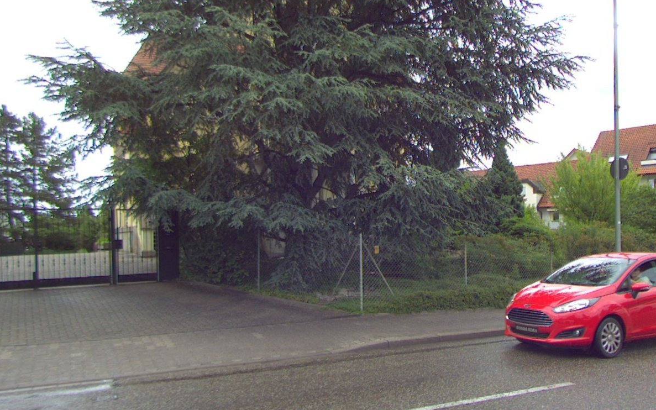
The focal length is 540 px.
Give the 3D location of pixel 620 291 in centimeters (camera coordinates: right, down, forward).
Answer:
(424, 120, 753)

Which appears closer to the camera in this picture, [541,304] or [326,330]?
[541,304]

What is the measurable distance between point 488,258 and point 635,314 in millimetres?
7687

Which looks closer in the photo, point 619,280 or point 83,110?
point 619,280

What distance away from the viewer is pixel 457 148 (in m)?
13.6

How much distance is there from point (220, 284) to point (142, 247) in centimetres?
928

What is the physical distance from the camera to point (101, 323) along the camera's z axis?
32.3 ft

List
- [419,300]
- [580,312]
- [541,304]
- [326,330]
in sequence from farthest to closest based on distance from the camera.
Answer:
[419,300], [326,330], [541,304], [580,312]

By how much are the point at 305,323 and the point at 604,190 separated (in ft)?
57.4

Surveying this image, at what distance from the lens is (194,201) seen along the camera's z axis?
12.4 metres

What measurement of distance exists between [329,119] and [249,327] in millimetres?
4157

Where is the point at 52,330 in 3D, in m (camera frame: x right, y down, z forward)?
(-4.49, 1.99, 9.24)

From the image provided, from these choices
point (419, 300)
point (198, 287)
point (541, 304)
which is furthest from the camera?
point (198, 287)

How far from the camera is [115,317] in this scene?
10.2m

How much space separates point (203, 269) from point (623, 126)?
60.1 meters

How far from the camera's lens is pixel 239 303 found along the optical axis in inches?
459

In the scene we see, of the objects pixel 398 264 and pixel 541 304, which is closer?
pixel 541 304

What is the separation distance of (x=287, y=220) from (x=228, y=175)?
9.30ft

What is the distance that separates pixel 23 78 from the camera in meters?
12.3

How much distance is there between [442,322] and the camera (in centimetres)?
1008

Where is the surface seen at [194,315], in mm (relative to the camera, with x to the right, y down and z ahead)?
(-2528, 2032, 10527)

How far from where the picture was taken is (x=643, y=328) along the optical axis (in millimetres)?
7713

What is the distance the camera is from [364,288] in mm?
12723
